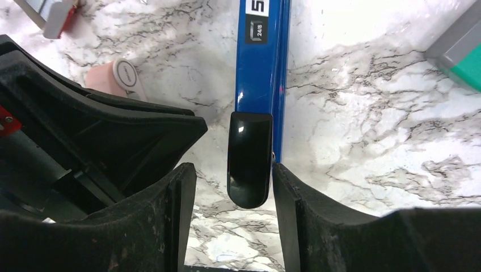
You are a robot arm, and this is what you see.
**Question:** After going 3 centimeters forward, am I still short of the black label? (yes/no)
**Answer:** Yes.

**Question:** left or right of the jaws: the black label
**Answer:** Right.

